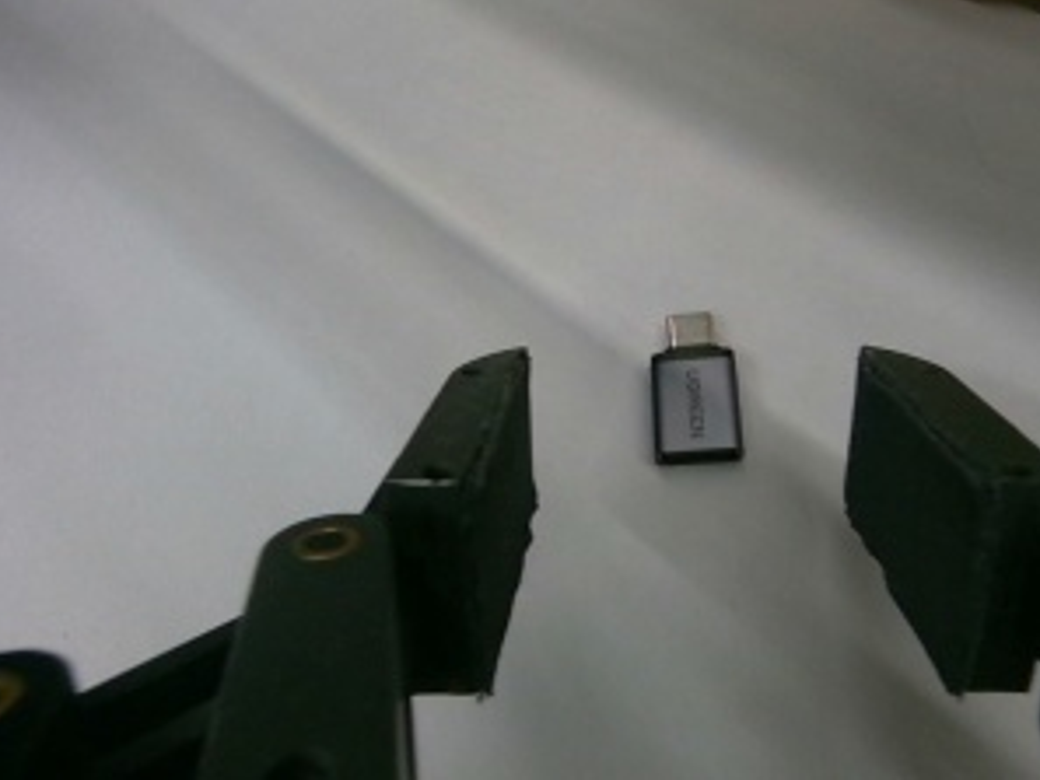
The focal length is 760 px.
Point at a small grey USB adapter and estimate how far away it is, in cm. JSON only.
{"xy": [695, 376], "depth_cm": 12.6}
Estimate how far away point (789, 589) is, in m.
0.11
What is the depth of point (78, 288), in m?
0.16
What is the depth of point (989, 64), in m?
0.15
